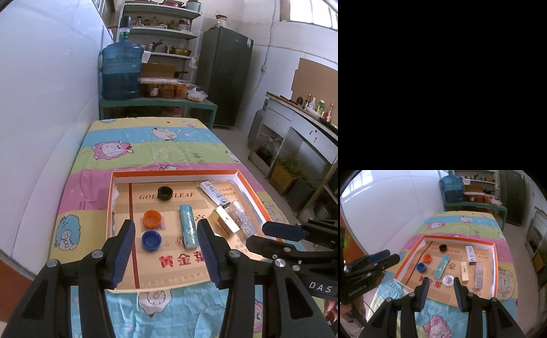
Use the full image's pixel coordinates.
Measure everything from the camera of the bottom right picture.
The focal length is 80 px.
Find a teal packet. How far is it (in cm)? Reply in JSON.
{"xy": [441, 269], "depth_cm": 23.8}
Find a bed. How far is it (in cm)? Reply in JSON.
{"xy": [469, 224], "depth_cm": 40.7}
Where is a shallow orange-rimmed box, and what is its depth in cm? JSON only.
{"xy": [496, 260], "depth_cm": 20.3}
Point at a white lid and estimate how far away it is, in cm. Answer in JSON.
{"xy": [448, 281], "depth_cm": 21.6}
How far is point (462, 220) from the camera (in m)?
0.45
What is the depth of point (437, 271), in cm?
23.5
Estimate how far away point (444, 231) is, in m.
0.40
